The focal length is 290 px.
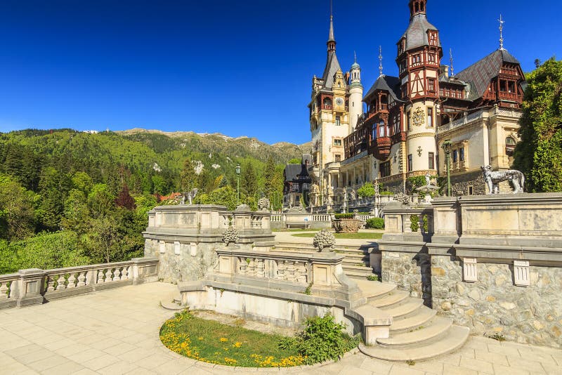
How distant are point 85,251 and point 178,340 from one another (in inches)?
916

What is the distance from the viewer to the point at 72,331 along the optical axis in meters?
8.41

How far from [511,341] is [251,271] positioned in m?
7.50

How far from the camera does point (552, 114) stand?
51.1 feet

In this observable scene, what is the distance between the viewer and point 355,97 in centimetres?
6788

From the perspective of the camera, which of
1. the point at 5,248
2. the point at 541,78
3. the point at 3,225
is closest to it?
the point at 541,78

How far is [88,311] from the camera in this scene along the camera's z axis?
10.2 m

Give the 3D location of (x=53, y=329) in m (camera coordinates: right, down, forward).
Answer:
(-6.61, 4.12, 8.56)

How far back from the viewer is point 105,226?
24.0m

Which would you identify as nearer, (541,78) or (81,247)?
(541,78)

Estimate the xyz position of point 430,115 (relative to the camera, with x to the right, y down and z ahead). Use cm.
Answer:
(2035, -977, 3991)

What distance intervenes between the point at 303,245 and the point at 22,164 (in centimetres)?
8524

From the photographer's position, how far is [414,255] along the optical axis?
984cm

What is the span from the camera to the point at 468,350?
709 centimetres

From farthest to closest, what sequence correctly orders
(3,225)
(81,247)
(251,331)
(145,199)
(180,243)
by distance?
(145,199) → (3,225) → (81,247) → (180,243) → (251,331)

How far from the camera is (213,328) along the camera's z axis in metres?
8.63

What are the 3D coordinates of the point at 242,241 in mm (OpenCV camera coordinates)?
(-1874, 2617, 14141)

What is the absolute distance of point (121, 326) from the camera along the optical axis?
882cm

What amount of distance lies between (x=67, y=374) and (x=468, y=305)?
1001 cm

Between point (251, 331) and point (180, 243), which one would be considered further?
point (180, 243)

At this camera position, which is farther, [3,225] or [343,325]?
[3,225]

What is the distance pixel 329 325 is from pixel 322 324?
0.52 feet

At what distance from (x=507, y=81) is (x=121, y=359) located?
48895 millimetres
